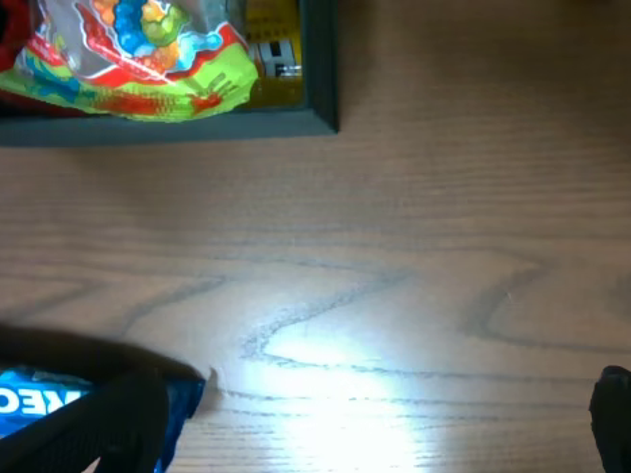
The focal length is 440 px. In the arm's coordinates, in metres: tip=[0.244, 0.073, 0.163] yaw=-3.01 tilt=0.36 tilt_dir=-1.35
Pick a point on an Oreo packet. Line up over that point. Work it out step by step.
Oreo packet: pixel (4, 396)
Going straight down, the gripper lands at: (388, 279)
Error right in the picture: about -0.219 m
Error up in the picture: about -0.065 m
Picture right, in the arm's axes = (cos(yaw), sin(yaw)) = (cos(-3.01), sin(-3.01)) = (-0.991, -0.131)
Picture up, in the arm's axes = (-sin(yaw), cos(yaw)) = (0.131, -0.991)
Move = error right * picture right + error up * picture up = -0.219 * (-0.991, -0.131) + (-0.065) * (0.131, -0.991) = (0.209, 0.093) m
Target = tip + move = (0.244, 0.073) + (0.209, 0.093) = (0.453, 0.166) m
Distance to move = sqrt(0.209^2 + 0.093^2) = 0.229 m
Lined up before the move (within 0.02 m)? 0.229 >= 0.02, so no
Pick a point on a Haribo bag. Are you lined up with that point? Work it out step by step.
Haribo bag: pixel (142, 60)
Going straight down, the gripper lands at: (388, 279)
Error right in the picture: about -0.095 m
Error up in the picture: about 0.100 m
Picture right, in the arm's axes = (cos(yaw), sin(yaw)) = (cos(-3.01), sin(-3.01)) = (-0.991, -0.131)
Picture up, in the arm's axes = (-sin(yaw), cos(yaw)) = (0.131, -0.991)
Move = error right * picture right + error up * picture up = -0.095 * (-0.991, -0.131) + 0.100 * (0.131, -0.991) = (0.107, -0.087) m
Target = tip + move = (0.244, 0.073) + (0.107, -0.087) = (0.351, -0.014) m
Distance to move = sqrt(0.107^2 + (-0.087)^2) = 0.138 m
Lined up (within 0.02 m)? 0.138 >= 0.02, so no
